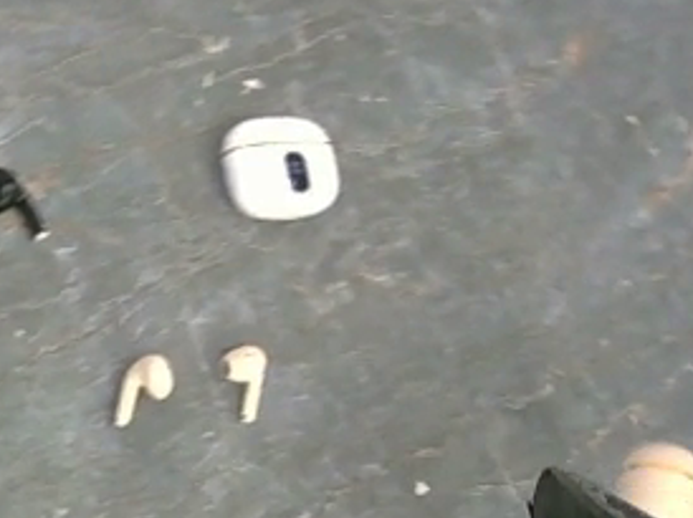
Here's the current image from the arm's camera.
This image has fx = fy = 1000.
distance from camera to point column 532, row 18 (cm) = 60.0
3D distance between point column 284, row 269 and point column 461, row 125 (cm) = 14.7
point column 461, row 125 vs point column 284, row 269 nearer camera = point column 284, row 269
